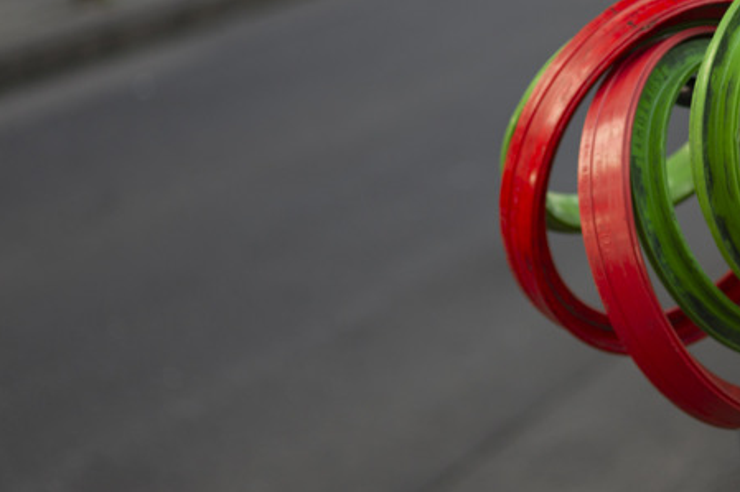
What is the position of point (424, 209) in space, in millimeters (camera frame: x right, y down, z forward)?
(207, -138, 7387)

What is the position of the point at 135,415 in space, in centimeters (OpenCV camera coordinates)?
(-66, 48, 564)

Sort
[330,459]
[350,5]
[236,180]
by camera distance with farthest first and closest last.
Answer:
[350,5]
[236,180]
[330,459]

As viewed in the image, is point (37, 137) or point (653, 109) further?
point (37, 137)

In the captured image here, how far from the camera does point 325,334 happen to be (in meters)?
6.18

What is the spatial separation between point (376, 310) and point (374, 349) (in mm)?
356

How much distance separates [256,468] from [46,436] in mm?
657

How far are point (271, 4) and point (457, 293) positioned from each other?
5877 mm

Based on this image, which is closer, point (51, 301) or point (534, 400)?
point (534, 400)

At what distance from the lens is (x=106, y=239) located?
7.25 metres

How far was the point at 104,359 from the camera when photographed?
19.9 ft

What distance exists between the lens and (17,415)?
568cm

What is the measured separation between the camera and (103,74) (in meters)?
10.3

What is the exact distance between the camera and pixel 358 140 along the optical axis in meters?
8.45

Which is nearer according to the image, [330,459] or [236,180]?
[330,459]

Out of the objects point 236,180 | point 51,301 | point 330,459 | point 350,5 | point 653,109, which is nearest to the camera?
point 653,109

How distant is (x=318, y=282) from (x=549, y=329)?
0.91 metres

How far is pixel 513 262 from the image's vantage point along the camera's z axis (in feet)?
7.97

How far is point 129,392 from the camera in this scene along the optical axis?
5.80 metres

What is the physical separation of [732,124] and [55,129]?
7.27 metres

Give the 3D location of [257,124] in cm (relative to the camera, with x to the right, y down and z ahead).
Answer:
(-51, -56, 892)

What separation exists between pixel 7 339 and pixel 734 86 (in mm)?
4411

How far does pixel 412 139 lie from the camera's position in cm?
840
